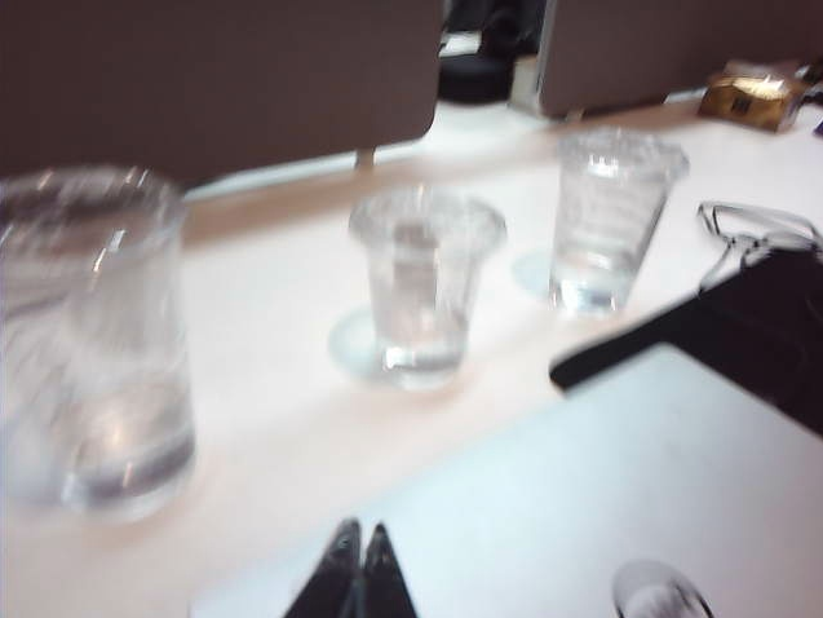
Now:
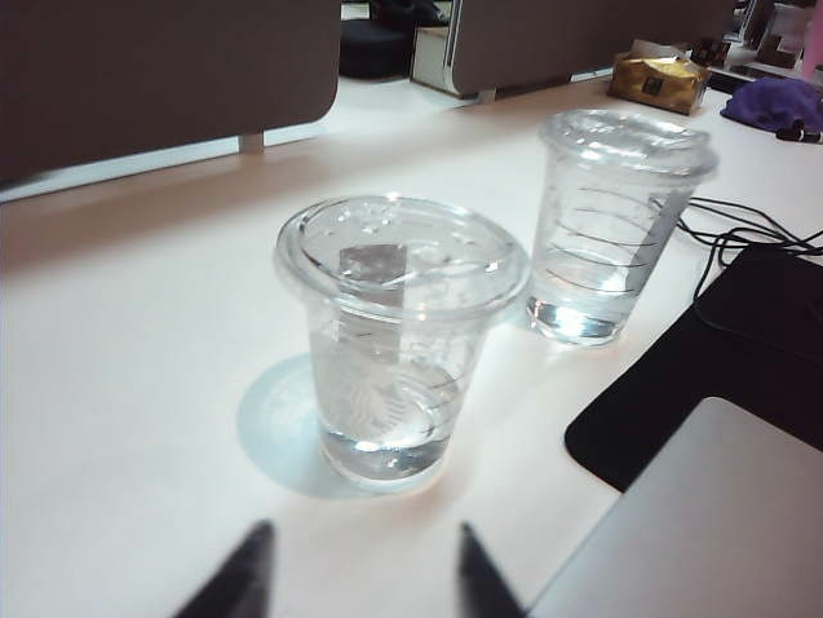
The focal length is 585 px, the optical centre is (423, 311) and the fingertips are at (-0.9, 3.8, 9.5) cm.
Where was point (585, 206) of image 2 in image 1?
[587, 203]
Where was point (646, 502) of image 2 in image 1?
[582, 405]
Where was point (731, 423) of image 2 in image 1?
[674, 366]
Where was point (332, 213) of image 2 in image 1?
[387, 202]
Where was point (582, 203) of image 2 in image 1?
[584, 201]
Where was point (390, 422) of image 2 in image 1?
[416, 335]
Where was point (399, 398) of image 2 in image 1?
[421, 318]
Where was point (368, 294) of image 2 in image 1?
[400, 242]
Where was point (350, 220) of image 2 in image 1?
[398, 206]
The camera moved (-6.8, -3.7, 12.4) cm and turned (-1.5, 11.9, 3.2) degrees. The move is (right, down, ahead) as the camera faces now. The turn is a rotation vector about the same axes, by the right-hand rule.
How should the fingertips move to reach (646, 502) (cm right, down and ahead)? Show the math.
Same point in image 1: (582, 405)
Lens distortion: small
Without the rotation = (582, 405) rotated by (1.5, -11.9, -3.2) degrees = (461, 381)
Shift in x = 461 − 646 = -185 px
Pixels from centre = 461 − 423 = 38 px
Depth = (focal length × move right − pixels from centre × move ahead) / shift = (585 × (-6.8) − 38 × 12.4) / (-185) = (-3978 − 471.2) / (-185) = -4449.2 / (-185) = 24.0 cm
Right of the camera = (x − centre x) × depth / focal length = (646 − 423) × 24.0 / 585 = 9.1 cm
Down from the camera = (y − centre y) × depth / focal length = (502 − 311) × 24.0 / 585 = 7.8 cm
From the fingertips = (right, down, depth) − fingertips = (9.1, 7.8, 24.0) − (-0.9, 3.8, 9.5) = (10.0, 4.0, 14.5) cm
Between the fingers? no
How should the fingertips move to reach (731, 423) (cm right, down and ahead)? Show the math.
Same point in image 1: (674, 366)
Lens distortion: small
Without the rotation = (674, 366) rotated by (1.5, -11.9, -3.2) degrees = (542, 338)
Shift in x = 542 − 731 = -189 px
Pixels from centre = 542 − 423 = 119 px
Depth = (focal length × move right − pixels from centre × move ahead) / shift = (585 × (-6.8) − 119 × 12.4) / (-189) = (-3978 − 1475.6) / (-189) = -5453.6 / (-189) = 28.9 cm
Right of the camera = (x − centre x) × depth / focal length = (731 − 423) × 28.9 / 585 = 15.2 cm
Down from the camera = (y − centre y) × depth / focal length = (423 − 311) × 28.9 / 585 = 5.5 cm
From the fingertips = (right, down, depth) − fingertips = (15.2, 5.5, 28.9) − (-0.9, 3.8, 9.5) = (16.1, 1.7, 19.4) cm
Between the fingers? no
